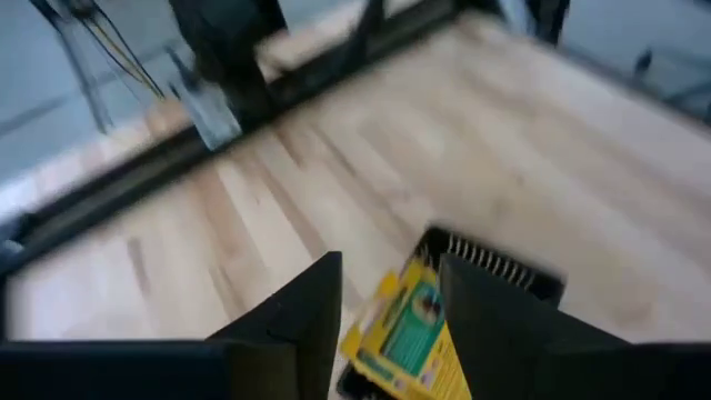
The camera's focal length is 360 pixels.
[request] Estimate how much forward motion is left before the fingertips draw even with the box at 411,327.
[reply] 12.0 centimeters
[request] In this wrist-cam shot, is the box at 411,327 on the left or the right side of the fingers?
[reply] Right
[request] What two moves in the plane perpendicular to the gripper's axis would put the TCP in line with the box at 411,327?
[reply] Right: 2.8 centimeters, down: 12.0 centimeters
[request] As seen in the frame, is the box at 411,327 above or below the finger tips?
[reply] Below
